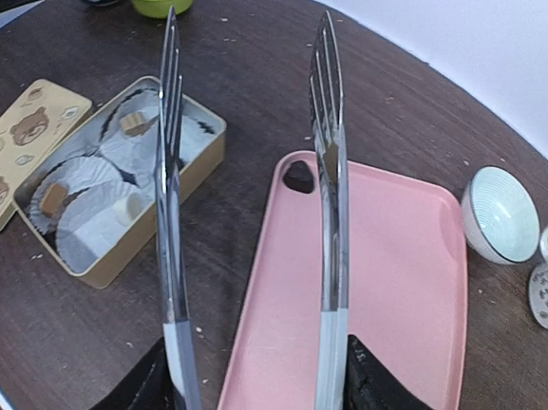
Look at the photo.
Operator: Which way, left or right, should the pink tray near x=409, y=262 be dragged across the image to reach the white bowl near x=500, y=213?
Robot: Right
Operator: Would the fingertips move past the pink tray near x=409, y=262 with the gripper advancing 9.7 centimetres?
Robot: No
